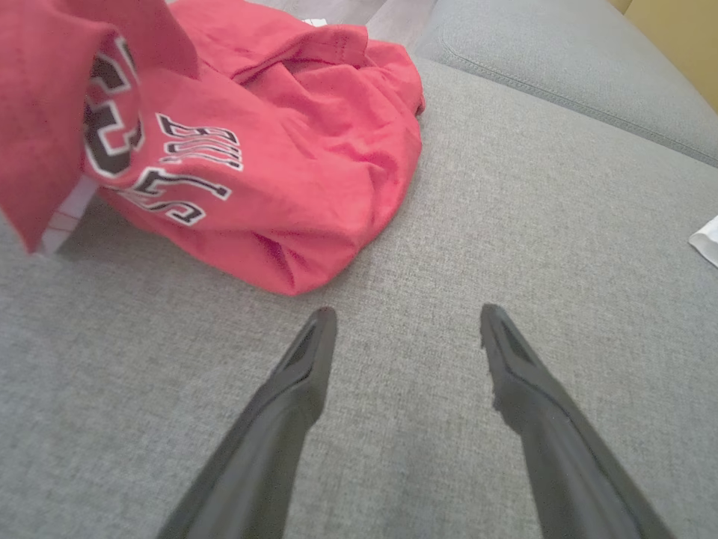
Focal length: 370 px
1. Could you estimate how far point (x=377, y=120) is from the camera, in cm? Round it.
around 19 cm
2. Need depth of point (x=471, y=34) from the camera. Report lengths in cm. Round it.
around 52 cm
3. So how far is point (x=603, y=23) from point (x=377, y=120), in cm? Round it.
around 87 cm
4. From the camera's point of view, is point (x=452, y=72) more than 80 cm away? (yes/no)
no
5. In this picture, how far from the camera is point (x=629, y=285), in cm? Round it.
around 17 cm
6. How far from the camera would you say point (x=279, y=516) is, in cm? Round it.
around 7 cm
